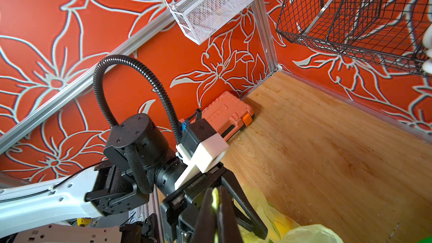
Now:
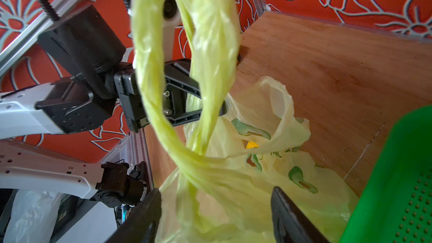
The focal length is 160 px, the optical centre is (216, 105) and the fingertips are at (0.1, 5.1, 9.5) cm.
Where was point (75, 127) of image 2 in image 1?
[114, 212]
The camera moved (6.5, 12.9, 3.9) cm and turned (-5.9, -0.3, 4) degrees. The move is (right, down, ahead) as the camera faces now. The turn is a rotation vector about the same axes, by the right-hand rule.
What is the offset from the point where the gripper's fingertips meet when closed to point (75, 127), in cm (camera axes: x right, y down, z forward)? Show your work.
Match in image 1: (114, 212)
Lens distortion: small, but non-square pixels can throw off triangulation
Estimated depth ≈ 24.4 cm
Right of the camera ≈ -21.6 cm
Down from the camera ≈ 3.2 cm
Offset = (right, down, depth) - fingertips = (-21.6, 3.2, 24.4) - (0.1, 5.1, 9.5) = (-21.7, -1.9, 14.9) cm
Between the fingers? no
